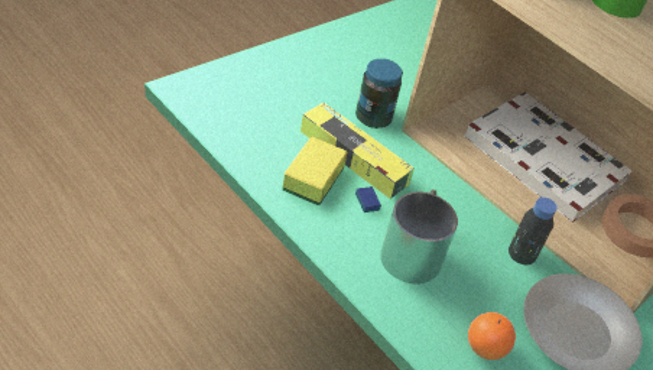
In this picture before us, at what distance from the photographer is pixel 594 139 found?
1.319 metres

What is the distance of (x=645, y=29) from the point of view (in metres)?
1.054

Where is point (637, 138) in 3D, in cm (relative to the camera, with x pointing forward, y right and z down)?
(125.3, 49.9, -7.6)

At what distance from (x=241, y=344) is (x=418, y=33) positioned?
73.5 cm

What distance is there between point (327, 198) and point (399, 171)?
0.114 m

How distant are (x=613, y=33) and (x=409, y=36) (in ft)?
1.684

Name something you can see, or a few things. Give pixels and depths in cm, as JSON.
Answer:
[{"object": "book", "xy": [548, 155], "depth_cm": 126.4}, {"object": "mug", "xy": [411, 250], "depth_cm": 104.1}]

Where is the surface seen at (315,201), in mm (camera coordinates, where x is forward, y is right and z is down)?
(1159, -15, 24)

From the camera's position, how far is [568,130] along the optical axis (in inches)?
51.81

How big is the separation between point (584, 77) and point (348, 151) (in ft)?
1.355

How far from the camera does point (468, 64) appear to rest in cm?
131.0

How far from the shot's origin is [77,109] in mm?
2123

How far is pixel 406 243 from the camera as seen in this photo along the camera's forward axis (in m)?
1.037

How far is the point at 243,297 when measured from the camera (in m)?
1.786

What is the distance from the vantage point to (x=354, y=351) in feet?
5.656
